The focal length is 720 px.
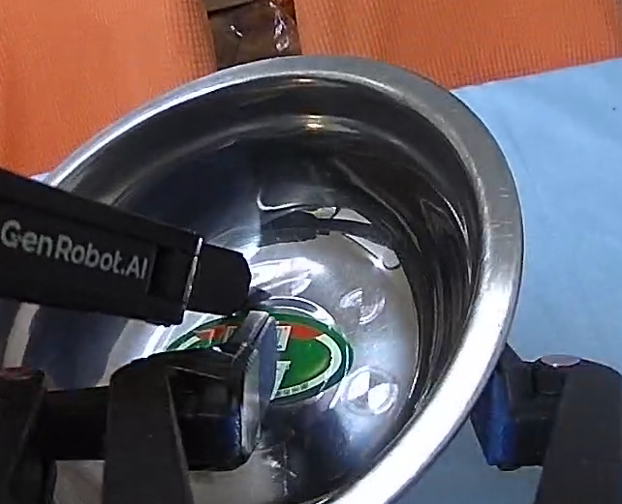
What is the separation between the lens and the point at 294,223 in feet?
0.598

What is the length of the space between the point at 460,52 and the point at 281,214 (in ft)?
2.165

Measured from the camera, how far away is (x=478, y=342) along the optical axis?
10.5 cm

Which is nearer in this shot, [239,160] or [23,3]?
[239,160]

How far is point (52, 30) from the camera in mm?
784

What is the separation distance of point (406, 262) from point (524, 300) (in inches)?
4.63

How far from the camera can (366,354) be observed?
15.5 centimetres

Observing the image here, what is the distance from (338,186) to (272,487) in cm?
7.5

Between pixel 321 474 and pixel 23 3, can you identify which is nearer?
pixel 321 474

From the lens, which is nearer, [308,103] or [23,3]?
[308,103]

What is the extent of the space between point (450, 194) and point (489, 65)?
69.6 cm

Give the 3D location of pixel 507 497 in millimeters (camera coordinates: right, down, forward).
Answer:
(57, 75, 204)

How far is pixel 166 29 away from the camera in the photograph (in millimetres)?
752

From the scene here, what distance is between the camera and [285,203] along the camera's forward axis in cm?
18.3

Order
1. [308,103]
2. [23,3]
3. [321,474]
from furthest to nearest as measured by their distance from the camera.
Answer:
1. [23,3]
2. [308,103]
3. [321,474]

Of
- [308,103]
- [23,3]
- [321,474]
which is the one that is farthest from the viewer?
[23,3]

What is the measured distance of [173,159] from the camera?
186 millimetres

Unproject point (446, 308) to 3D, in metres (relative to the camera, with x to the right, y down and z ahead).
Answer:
(0.027, 0.012, 0.144)

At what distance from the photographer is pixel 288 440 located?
0.144 meters

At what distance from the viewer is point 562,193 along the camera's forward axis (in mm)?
305

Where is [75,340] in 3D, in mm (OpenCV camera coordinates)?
(-60, 24, 178)

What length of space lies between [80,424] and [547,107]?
12.72 inches
